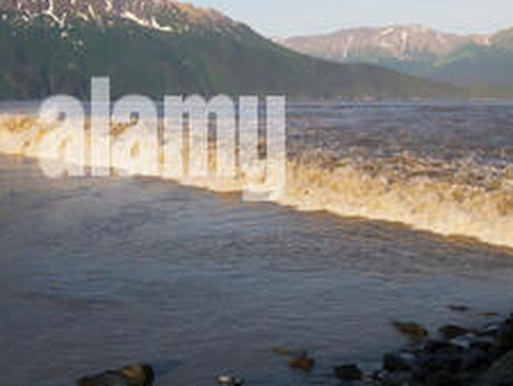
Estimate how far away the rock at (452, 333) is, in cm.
765.6
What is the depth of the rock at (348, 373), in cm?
639.8
